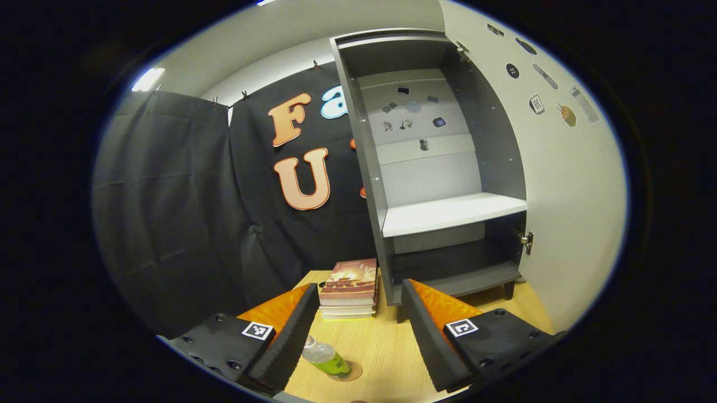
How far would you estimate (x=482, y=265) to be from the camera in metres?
0.385

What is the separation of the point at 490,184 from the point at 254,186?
3.601ft

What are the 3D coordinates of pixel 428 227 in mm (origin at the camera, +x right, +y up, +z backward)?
(134, -52, -321)

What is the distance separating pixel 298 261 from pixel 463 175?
3.142 feet

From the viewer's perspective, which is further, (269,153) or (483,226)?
(269,153)

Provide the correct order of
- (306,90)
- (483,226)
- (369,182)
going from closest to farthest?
(369,182) → (483,226) → (306,90)

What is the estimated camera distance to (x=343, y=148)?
754mm

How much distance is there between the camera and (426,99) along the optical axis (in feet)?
1.764

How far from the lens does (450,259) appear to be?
0.470 m

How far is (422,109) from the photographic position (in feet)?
1.804

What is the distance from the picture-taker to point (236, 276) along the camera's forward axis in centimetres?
69.1

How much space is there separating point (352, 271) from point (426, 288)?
20.19 inches

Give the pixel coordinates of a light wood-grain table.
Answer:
(381, 347)

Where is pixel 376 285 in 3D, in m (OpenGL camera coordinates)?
(0.055, -0.294, -0.509)

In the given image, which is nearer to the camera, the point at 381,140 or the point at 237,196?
the point at 381,140

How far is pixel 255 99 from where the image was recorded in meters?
0.856

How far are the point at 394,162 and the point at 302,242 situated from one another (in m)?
0.644

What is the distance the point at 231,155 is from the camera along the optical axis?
0.856 m
